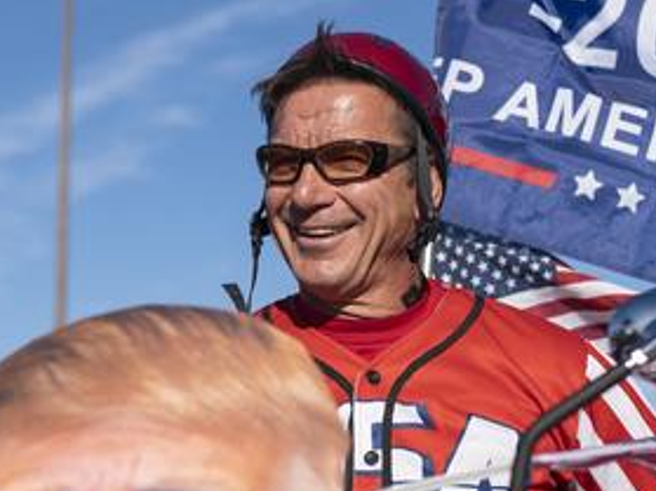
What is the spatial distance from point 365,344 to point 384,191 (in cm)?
27

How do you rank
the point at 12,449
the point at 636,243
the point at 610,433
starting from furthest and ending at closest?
the point at 636,243 → the point at 610,433 → the point at 12,449

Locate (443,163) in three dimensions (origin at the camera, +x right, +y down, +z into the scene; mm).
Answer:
(203, -145, 3054)

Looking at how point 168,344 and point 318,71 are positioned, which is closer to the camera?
point 168,344

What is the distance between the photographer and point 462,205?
530 cm

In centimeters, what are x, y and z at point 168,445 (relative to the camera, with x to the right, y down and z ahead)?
(-15, 18, 160)

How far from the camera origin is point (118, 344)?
1.70 m

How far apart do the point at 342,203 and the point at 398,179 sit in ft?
0.36

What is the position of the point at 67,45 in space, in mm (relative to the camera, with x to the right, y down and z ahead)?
(-4275, -3268, 28852)

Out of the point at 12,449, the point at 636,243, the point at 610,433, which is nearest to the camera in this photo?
the point at 12,449

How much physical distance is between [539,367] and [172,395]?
4.40 feet

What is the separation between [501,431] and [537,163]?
8.72 ft

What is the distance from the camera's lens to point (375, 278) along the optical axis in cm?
304

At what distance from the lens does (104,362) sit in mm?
1681

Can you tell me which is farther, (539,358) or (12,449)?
(539,358)

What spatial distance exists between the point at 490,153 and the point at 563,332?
7.99ft

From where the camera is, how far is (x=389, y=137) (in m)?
2.94

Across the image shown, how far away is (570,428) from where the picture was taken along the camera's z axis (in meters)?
2.87

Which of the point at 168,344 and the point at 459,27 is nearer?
the point at 168,344

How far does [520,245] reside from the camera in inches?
212

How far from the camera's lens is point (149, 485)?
1.57 metres

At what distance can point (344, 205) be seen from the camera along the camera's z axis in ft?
9.78

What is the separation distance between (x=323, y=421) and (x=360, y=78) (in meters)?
1.29
